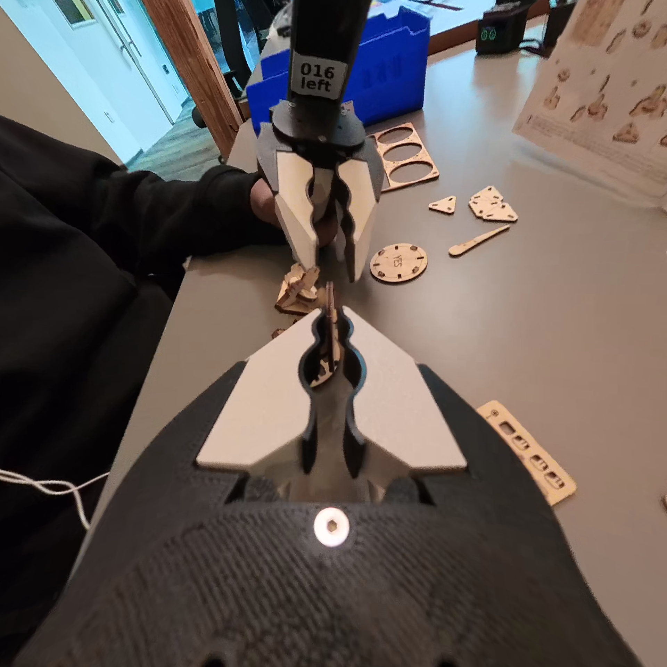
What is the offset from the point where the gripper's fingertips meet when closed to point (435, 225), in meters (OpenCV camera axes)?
(0.104, -0.096, 0.133)

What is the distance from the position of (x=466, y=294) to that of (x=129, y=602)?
0.241 metres

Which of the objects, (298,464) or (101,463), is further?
(101,463)

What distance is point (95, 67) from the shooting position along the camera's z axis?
320.2cm

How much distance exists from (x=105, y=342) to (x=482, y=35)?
807mm

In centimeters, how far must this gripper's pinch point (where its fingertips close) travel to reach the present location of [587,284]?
19.3

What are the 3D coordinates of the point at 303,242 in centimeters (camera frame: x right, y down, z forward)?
(-1.9, -5.7, 17.6)

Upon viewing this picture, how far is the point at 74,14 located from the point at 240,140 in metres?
4.682

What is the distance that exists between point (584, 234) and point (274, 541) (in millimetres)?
307

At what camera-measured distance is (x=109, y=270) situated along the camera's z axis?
0.301m

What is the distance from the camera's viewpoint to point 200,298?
12.31 inches

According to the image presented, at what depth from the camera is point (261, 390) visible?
0.274 ft

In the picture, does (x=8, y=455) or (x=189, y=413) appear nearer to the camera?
(x=189, y=413)

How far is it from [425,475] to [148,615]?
0.053 meters

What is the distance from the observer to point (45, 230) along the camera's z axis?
0.860 feet

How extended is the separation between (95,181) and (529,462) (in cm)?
50.0

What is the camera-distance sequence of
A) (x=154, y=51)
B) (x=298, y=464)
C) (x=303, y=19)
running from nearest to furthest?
(x=298, y=464) < (x=303, y=19) < (x=154, y=51)

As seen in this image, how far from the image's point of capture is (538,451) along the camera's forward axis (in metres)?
0.150

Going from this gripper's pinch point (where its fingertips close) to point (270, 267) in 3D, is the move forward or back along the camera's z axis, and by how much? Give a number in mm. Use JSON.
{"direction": "forward", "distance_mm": 163}

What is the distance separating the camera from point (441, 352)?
202mm

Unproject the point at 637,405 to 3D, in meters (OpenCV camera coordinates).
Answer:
(0.167, 0.039, 0.154)

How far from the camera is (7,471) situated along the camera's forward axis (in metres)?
0.197

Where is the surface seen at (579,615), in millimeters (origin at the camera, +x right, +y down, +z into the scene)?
(38, 44, 43)

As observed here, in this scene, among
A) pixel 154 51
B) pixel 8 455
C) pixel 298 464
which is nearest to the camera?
pixel 298 464

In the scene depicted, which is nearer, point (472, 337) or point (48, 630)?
point (48, 630)

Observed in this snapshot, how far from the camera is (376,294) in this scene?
252mm

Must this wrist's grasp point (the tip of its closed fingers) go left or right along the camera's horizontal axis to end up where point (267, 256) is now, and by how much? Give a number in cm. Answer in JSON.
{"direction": "left", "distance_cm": 7.7}
